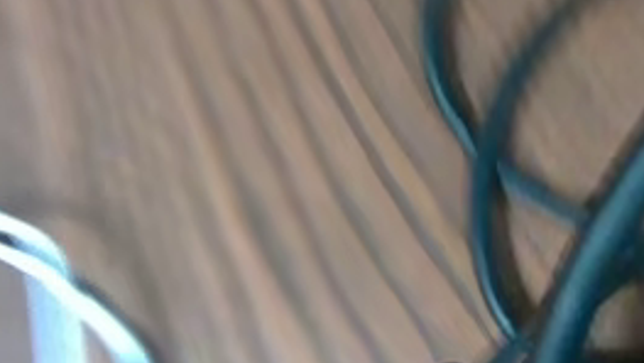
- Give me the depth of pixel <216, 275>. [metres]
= 0.175
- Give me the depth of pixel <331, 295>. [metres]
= 0.168
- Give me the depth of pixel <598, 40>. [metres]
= 0.168
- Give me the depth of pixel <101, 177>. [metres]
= 0.188
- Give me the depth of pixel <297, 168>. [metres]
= 0.177
